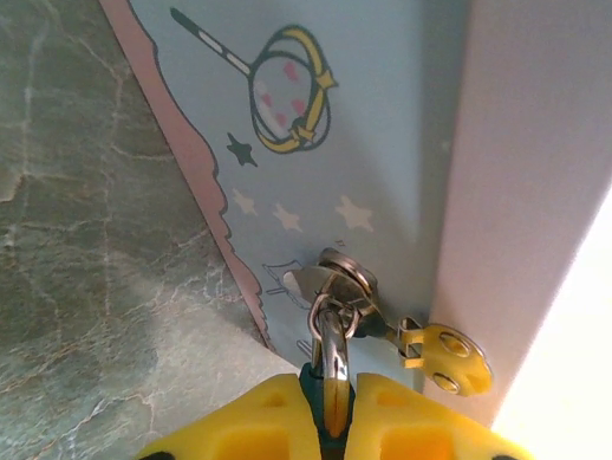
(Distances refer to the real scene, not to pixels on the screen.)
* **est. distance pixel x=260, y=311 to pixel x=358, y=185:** 7.3cm.
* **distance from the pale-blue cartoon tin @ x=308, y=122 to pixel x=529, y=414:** 64.3cm.
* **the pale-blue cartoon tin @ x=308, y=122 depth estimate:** 6.6cm.
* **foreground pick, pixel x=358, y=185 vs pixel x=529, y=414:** Pixel x=358, y=185.
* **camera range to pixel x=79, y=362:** 9.8cm.
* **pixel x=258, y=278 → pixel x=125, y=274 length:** 3.2cm.
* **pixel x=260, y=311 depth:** 13.3cm.
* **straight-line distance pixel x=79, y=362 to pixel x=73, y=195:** 3.8cm.
